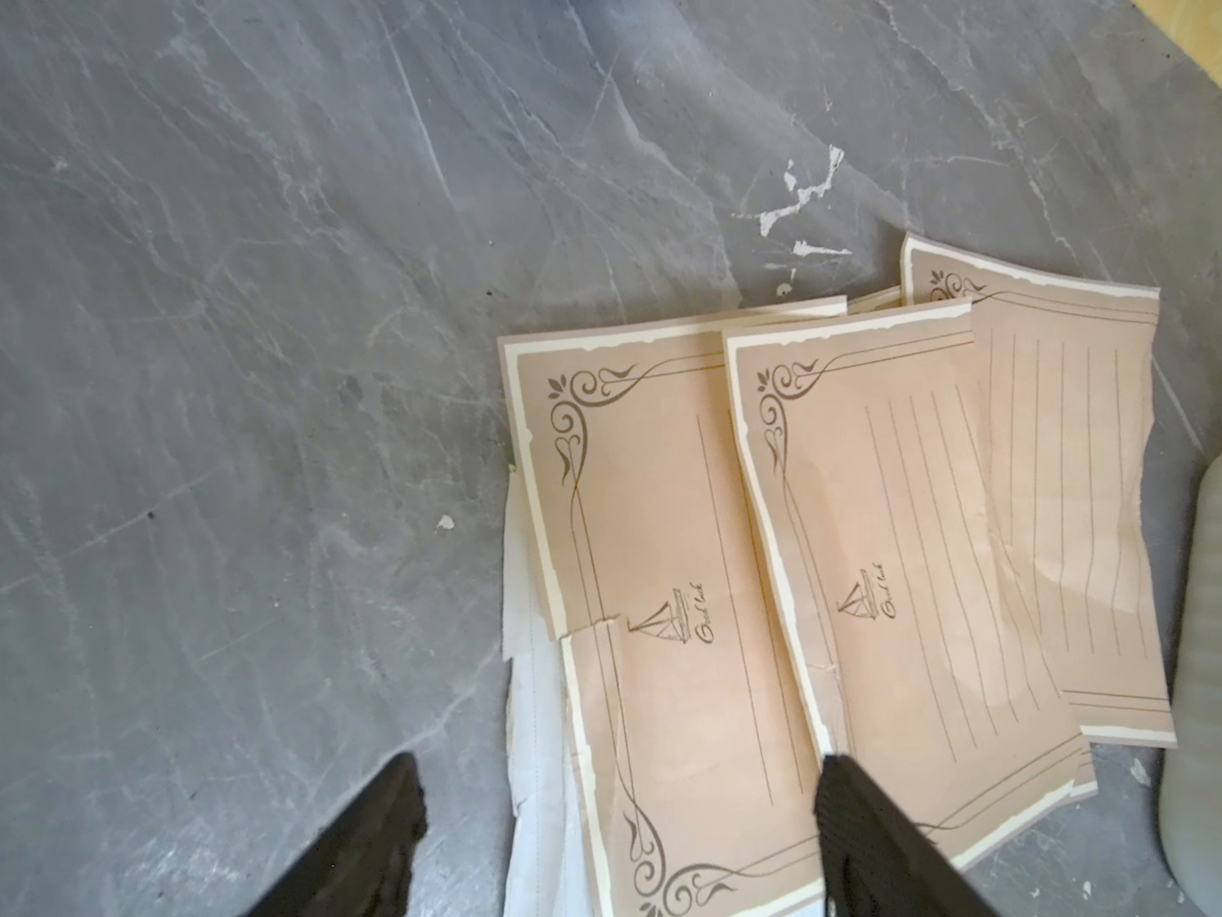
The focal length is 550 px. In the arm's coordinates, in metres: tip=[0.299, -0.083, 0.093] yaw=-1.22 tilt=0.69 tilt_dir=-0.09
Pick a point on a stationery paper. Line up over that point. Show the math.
Stationery paper: at (687, 717)
Spot straight below the gripper: (528, 686)
Error right in the picture: about 0.050 m
Error up in the picture: about -0.011 m
Picture right, in the arm's axes = (cos(yaw), sin(yaw)) = (cos(-1.22), sin(-1.22)) = (0.344, -0.939)
Picture up, in the arm's axes = (-sin(yaw), cos(yaw)) = (0.939, 0.344)
Move = error right * picture right + error up * picture up = 0.050 * (0.344, -0.939) + (-0.011) * (0.939, 0.344) = (0.007, -0.051) m
Goal = tip + move = (0.299, -0.083) + (0.007, -0.051) = (0.306, -0.134) m
Length of the move = sqrt(0.007^2 + (-0.051)^2) = 0.051 m
Lined up already (within 0.02 m)? 0.051 >= 0.02, so no
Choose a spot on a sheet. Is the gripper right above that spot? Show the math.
Sheet: at (927, 686)
Spot straight below the gripper: (528, 686)
Error right in the picture: about 0.142 m
Error up in the picture: about -0.006 m
Picture right, in the arm's axes = (cos(yaw), sin(yaw)) = (cos(-1.22), sin(-1.22)) = (0.344, -0.939)
Picture up, in the arm's axes = (-sin(yaw), cos(yaw)) = (0.939, 0.344)
Move = error right * picture right + error up * picture up = 0.142 * (0.344, -0.939) + (-0.006) * (0.939, 0.344) = (0.043, -0.135) m
Goal = tip + move = (0.299, -0.083) + (0.043, -0.135) = (0.342, -0.218) m
Length of the move = sqrt(0.043^2 + (-0.135)^2) = 0.142 m
Lined up (within 0.02 m)? 0.142 >= 0.02, so no
